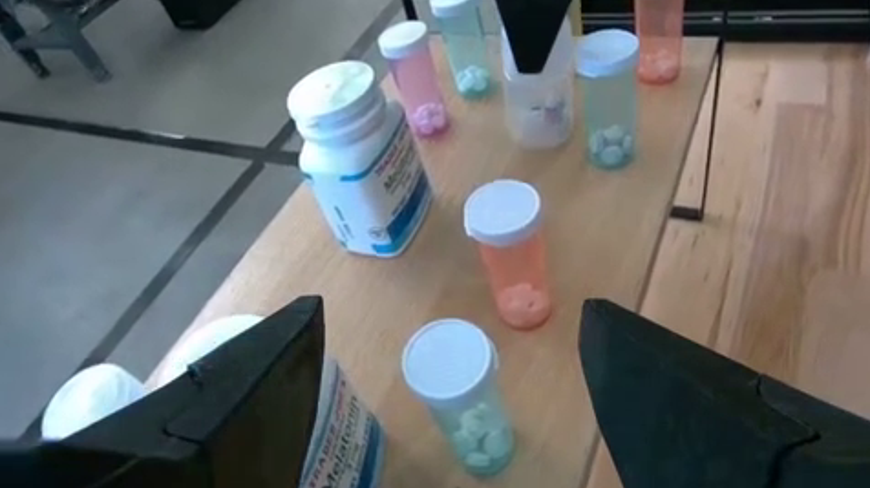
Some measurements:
[request] how far left or right do the fingers have to go to be in line with the pink vial located at <510, 253>
Report lengths in centimetres. Return JSON. Count left as positive.
[reply] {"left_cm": -2.5}
[request] How far are the fingers' ends from the green-pill vial located at <457, 397> in centimetres? Return JSON.
[reply] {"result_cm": 6.1}
[request] What's the camera's distance to the pink vial located at <510, 253> in centimetres? Return JSON.
[reply] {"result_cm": 20.6}
